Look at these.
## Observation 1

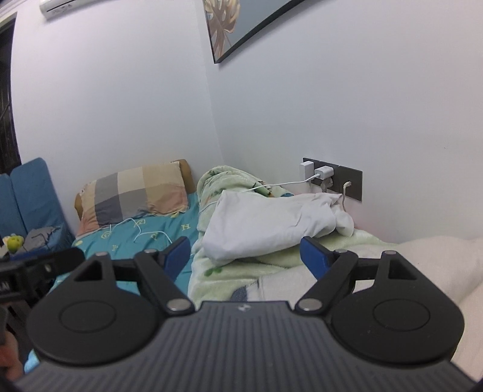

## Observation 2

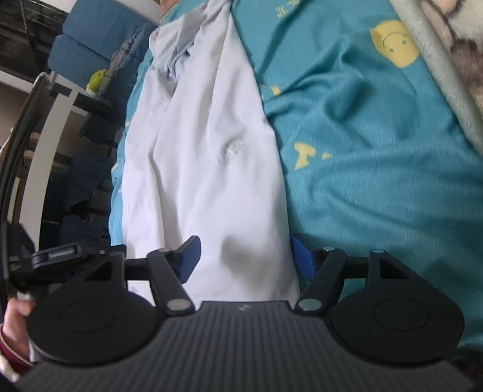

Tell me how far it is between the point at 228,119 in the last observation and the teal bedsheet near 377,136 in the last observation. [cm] 14.2 cm.
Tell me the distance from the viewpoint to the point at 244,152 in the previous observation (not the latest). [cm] 119.6 cm.
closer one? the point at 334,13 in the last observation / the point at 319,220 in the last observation The point at 319,220 in the last observation.
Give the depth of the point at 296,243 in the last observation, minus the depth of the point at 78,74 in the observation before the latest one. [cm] -95.6 cm.
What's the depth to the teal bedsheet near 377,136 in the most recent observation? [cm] 14.7 cm.
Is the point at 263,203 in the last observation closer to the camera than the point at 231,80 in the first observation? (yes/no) Yes.
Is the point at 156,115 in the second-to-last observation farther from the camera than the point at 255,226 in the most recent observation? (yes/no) Yes.
